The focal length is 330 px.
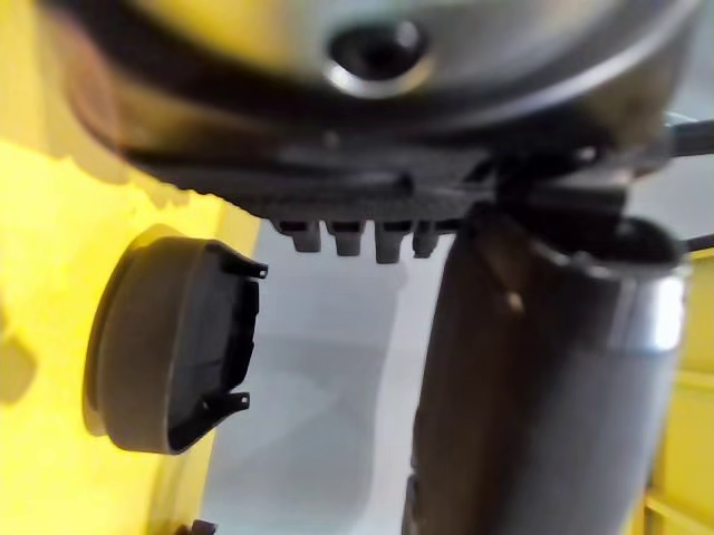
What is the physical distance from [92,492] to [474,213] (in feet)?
0.868

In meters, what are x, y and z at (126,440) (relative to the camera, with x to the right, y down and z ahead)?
(-0.134, 0.085, 0.185)

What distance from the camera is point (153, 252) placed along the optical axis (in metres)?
0.195

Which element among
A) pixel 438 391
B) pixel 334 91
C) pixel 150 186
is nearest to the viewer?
pixel 334 91

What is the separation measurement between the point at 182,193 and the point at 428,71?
260 mm

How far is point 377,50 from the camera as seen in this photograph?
0.137 ft

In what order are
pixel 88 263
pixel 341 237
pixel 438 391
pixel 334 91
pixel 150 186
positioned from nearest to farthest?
pixel 334 91
pixel 438 391
pixel 341 237
pixel 88 263
pixel 150 186

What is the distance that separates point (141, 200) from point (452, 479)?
0.733 feet

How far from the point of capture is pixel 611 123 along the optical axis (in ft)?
0.151

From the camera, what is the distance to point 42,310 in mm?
144

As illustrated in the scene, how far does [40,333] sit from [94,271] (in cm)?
3.9

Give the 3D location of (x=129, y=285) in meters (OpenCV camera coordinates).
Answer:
(-0.131, 0.000, 0.183)

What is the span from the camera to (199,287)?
0.246 metres

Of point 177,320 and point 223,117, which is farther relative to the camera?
point 177,320

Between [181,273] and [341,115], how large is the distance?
7.00 inches

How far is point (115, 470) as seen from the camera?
0.727 feet

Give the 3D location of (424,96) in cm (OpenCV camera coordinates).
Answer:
(0.7, -2.5, 4.4)

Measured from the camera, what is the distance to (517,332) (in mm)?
48

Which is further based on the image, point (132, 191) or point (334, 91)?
point (132, 191)

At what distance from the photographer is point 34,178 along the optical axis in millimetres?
129

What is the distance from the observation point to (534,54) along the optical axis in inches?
1.61

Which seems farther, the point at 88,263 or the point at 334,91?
the point at 88,263

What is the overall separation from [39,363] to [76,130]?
0.103 m
